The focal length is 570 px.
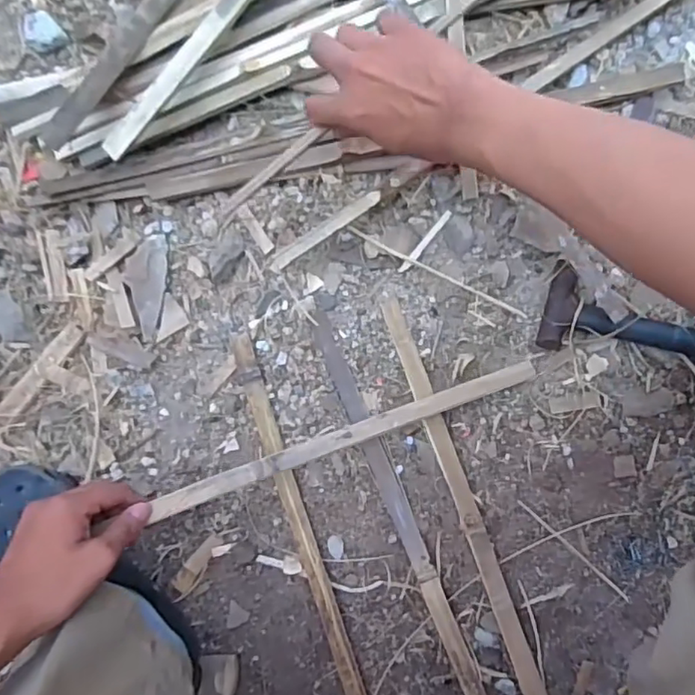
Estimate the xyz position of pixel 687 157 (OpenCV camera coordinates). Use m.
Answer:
(0.166, -0.090, 0.271)

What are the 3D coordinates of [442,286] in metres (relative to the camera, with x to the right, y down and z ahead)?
(0.104, -0.057, 0.600)

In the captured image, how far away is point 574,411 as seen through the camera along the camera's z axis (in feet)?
1.827

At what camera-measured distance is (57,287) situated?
2.165 feet

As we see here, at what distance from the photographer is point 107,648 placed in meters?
0.453

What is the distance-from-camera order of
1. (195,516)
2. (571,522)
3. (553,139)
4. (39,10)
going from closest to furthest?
(553,139) → (571,522) → (195,516) → (39,10)

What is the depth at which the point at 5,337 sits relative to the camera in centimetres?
67.2

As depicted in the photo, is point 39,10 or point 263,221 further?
point 39,10

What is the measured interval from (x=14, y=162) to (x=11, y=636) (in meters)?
0.483

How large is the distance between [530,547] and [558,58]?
48.9 cm

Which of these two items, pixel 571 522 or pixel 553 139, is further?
pixel 571 522

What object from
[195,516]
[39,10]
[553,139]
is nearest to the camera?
[553,139]

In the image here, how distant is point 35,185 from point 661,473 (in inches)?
27.73

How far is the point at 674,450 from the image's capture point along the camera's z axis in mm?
532

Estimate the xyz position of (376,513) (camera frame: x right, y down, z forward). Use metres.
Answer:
(0.035, 0.181, 0.593)

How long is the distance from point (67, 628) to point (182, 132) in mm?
485

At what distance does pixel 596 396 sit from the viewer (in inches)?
21.88

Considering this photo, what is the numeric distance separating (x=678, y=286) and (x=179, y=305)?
0.508 m

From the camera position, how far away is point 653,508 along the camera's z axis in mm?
525

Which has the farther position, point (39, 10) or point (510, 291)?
point (39, 10)

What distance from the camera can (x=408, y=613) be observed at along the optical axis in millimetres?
579

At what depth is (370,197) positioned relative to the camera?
1.872 ft

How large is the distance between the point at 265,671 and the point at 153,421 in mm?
295
